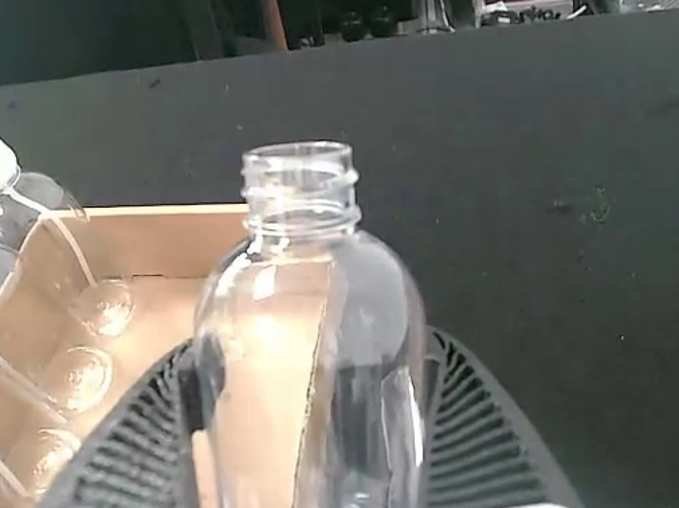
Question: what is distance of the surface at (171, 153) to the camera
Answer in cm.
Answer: 37.6 cm

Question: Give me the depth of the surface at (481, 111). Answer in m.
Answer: 0.353 m

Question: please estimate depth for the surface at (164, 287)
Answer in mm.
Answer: 318 mm

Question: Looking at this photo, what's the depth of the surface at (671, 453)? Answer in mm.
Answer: 233 mm

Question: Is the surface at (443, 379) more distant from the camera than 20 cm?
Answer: no

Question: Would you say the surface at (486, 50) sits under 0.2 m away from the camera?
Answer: no

